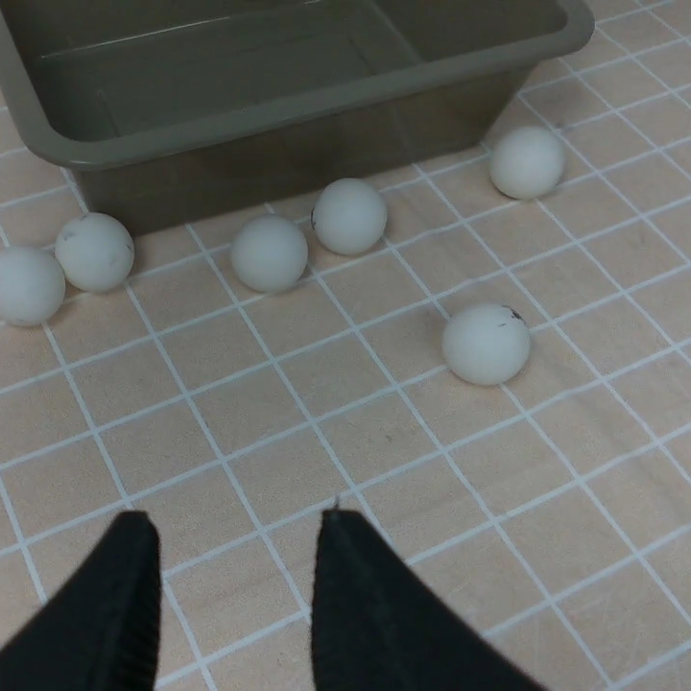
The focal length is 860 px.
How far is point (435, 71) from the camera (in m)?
0.42
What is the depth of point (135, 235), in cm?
47.5
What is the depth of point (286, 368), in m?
0.43
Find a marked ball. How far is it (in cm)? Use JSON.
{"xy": [486, 345], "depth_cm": 40.1}
